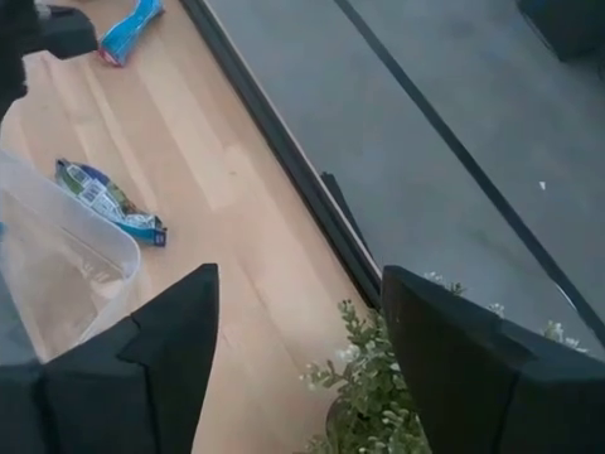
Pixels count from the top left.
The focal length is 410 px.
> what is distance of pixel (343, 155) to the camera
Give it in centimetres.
161
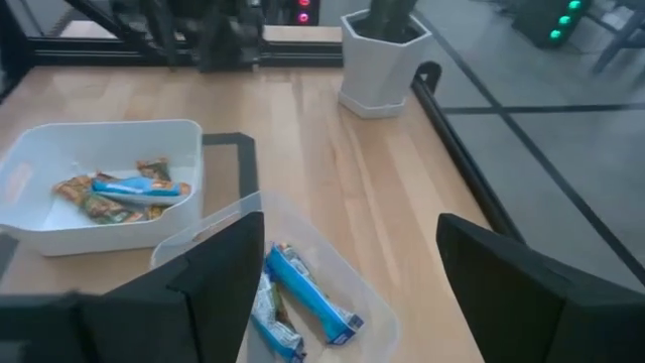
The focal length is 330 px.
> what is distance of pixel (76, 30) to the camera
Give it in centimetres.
69
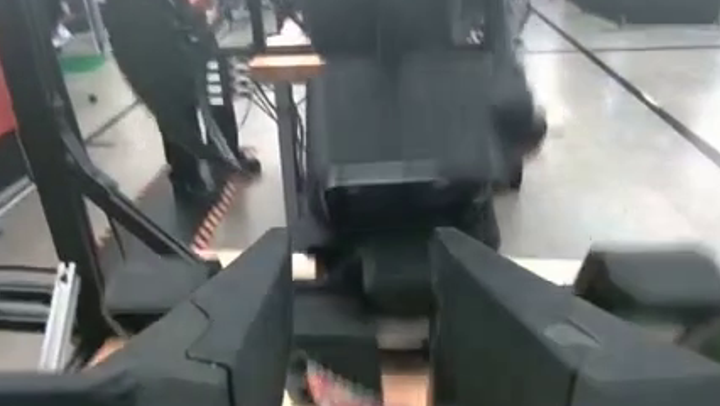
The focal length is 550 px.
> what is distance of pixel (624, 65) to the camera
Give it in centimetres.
429
